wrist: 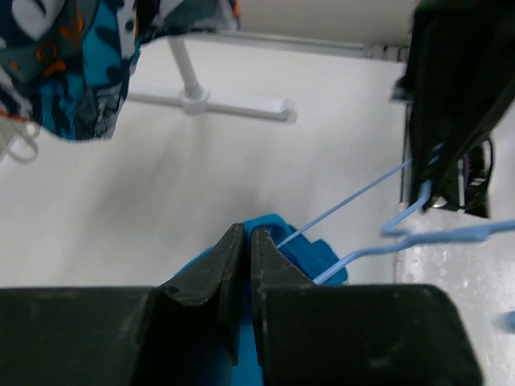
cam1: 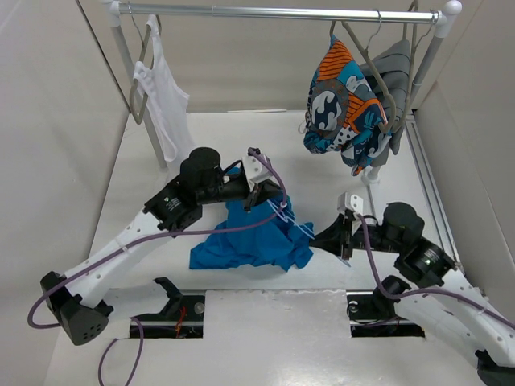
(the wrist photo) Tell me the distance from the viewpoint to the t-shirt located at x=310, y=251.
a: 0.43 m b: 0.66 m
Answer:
a
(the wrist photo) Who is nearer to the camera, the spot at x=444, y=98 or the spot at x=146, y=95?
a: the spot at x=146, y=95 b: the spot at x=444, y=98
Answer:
b
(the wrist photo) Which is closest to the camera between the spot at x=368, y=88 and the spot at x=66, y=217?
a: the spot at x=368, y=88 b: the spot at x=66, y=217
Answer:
b
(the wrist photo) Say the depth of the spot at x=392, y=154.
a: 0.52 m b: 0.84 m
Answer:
a
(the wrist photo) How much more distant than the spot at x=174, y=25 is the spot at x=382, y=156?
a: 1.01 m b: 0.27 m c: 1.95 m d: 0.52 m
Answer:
b
